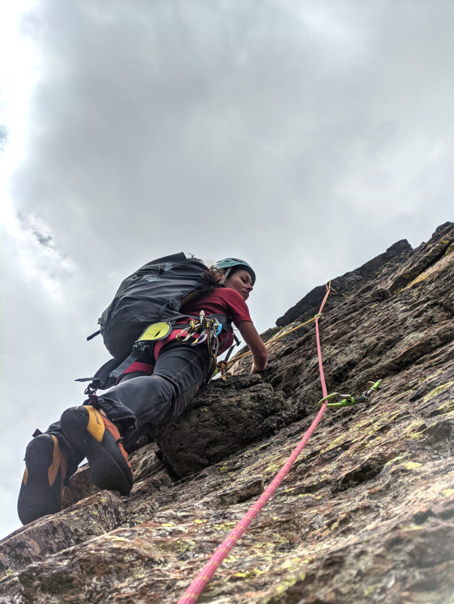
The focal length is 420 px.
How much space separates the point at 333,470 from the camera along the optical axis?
8.70 ft

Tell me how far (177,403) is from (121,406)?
1008mm

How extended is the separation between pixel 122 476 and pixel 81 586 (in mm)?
1596

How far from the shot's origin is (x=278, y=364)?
7539 mm

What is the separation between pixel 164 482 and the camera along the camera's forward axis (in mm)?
4664

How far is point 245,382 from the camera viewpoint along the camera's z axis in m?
5.64

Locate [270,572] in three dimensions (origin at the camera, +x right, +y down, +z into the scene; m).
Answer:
(0.17, 1.07, 1.66)

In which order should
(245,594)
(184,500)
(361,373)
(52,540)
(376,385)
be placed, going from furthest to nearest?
(361,373) > (376,385) > (184,500) > (52,540) > (245,594)

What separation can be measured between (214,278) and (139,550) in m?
4.18

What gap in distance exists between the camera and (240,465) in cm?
395

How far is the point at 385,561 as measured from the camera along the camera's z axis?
4.32ft

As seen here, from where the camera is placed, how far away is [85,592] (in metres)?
1.77

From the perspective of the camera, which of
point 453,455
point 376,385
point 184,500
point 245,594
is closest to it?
point 245,594

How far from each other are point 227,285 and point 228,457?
3.12m

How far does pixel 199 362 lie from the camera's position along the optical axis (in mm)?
4883

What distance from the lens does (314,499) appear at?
2.40 m

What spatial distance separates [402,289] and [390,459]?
6040 millimetres

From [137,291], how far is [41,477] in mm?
2504

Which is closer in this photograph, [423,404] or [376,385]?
[423,404]

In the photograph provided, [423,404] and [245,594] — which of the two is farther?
[423,404]

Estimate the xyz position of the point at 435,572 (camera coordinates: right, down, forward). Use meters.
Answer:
(0.60, 0.79, 1.22)

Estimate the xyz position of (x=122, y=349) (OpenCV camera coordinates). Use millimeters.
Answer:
(-1315, 598, 5270)

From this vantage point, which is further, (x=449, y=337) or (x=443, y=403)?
(x=449, y=337)
